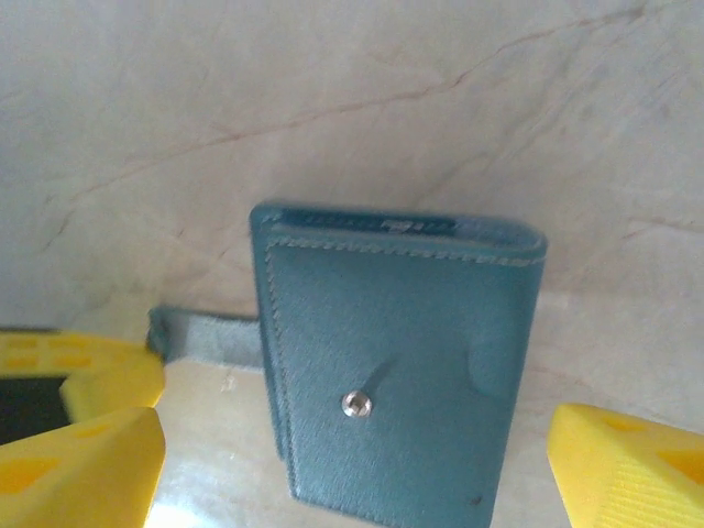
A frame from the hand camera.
**Question:** Tell me the distance from the viewpoint to the small metal snap stud at (355, 404). Round it.
**Answer:** 12 cm or so.

**Question:** camera to point (220, 196) distance pls
Round it.
**Answer:** It's roughly 13 cm from the lens.

**Question:** From the camera, how far is point (31, 222)? Round it.
**Answer:** The depth is 15 cm.

**Question:** Compute the depth of point (361, 202) in camera coordinates. Round it.
**Answer:** The depth is 12 cm.

